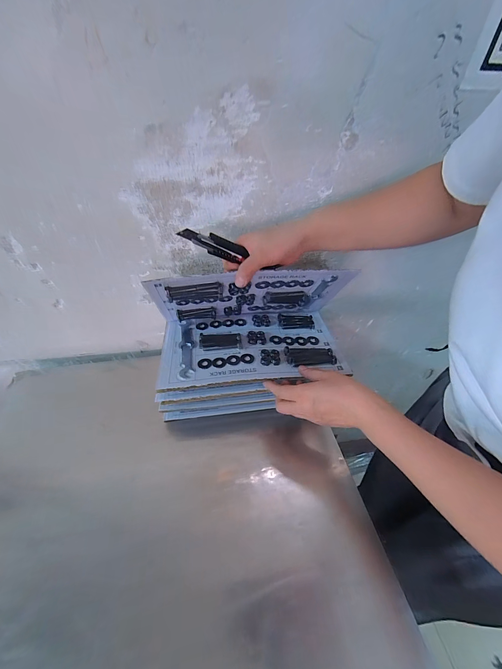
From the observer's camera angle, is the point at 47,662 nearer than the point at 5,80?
Yes

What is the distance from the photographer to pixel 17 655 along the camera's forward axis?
0.277 metres

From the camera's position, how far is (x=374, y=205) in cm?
35.7

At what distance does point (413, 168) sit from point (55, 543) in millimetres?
777

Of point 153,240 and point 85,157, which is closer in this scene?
point 85,157

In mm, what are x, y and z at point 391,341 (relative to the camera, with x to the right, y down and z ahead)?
(390, 19, 730)

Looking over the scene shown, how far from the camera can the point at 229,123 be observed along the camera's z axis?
0.357m

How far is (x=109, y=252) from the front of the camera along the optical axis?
446mm

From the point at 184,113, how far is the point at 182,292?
0.233 m

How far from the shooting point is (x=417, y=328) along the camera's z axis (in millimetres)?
710

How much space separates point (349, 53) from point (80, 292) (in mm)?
539

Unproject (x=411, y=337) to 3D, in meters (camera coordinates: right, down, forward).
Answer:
(0.447, 0.009, 0.733)

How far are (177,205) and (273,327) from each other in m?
0.280

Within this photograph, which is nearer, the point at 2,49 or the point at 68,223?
the point at 2,49

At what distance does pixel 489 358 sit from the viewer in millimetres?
208

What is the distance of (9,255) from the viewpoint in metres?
0.427

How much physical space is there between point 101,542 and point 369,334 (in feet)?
2.223

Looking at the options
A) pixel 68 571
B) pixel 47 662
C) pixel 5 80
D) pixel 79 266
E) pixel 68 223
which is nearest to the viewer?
pixel 47 662

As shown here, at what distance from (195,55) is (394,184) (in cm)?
28.8

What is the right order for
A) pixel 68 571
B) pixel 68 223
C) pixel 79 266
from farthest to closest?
pixel 79 266
pixel 68 223
pixel 68 571

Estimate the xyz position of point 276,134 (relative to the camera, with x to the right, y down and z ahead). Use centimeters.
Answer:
(3.7, -28.3, 37.3)

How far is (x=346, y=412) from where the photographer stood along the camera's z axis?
34.2 cm

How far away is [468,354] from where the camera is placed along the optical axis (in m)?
0.228
